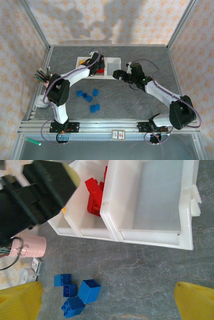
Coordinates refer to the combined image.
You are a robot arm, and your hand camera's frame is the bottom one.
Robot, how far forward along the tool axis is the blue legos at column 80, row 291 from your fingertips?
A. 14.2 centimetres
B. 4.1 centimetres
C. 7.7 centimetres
A.
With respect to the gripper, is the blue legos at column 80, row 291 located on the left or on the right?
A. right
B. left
B.
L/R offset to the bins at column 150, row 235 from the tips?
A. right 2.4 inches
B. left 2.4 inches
A.
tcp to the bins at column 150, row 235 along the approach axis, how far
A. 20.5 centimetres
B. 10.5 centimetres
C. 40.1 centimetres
B.
